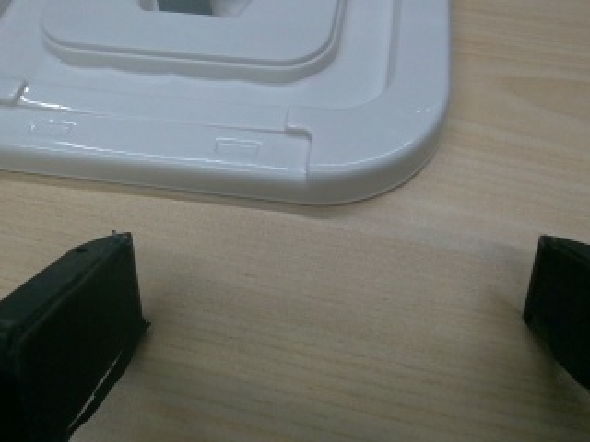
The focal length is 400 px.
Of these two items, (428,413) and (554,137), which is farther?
(554,137)

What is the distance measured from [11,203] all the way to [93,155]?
28 millimetres

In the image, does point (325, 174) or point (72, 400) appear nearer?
point (72, 400)

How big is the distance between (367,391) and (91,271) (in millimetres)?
63

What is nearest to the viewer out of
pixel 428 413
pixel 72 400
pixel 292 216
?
pixel 72 400

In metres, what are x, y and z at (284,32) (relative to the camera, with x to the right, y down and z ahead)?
(-0.003, -0.060, 0.126)

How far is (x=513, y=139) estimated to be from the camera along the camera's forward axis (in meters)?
0.12

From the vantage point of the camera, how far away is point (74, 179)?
115 mm

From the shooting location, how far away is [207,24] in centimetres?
12.8

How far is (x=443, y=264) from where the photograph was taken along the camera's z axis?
103 millimetres

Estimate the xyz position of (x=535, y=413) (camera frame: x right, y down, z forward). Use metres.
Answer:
(0.053, 0.042, 0.087)

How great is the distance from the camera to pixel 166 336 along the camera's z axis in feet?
0.31

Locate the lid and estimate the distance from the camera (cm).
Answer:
[203, 94], 12.2 cm

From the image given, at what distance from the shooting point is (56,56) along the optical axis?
127 millimetres

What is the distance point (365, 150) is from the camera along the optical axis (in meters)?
0.10

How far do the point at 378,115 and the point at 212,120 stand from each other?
0.05 metres

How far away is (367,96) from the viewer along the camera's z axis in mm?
121
